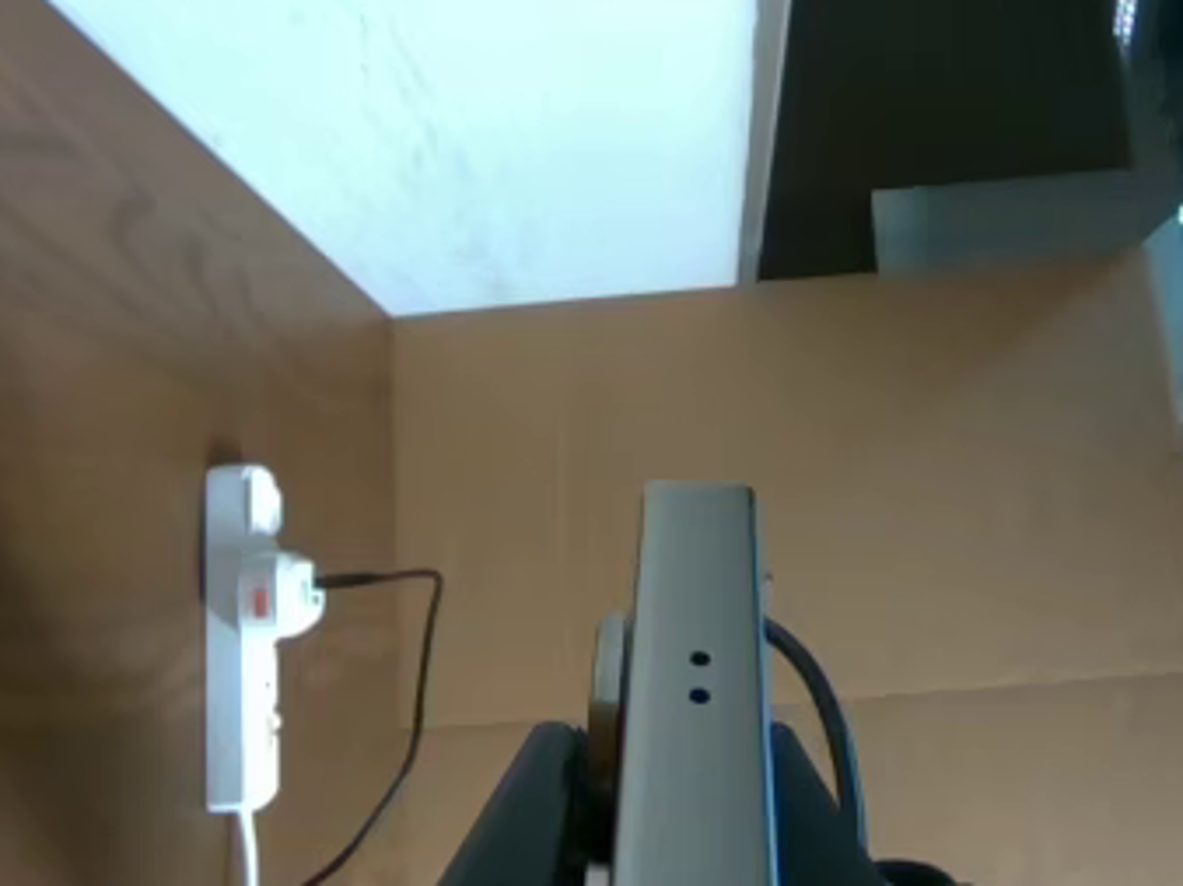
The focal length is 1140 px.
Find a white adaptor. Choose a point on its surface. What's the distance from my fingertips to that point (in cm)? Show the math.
Where the fingertips would meet: pixel (658, 786), depth: about 9.5 cm
White adaptor: pixel (260, 597), depth: about 67.3 cm
Ahead = object depth - fingertip depth = 67.3 - 9.5 = 57.8 cm
Right of the fingertips: about -24.2 cm
Down from the fingertips: about 9.3 cm
Total distance = sqrt(ahead^2 + right^2 + down^2) = sqrt(57.8^2 + (-24.2)^2 + 9.3^2) = 63.3 cm
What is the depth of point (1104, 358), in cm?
109.1
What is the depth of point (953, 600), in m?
1.06
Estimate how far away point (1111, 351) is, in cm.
109.1
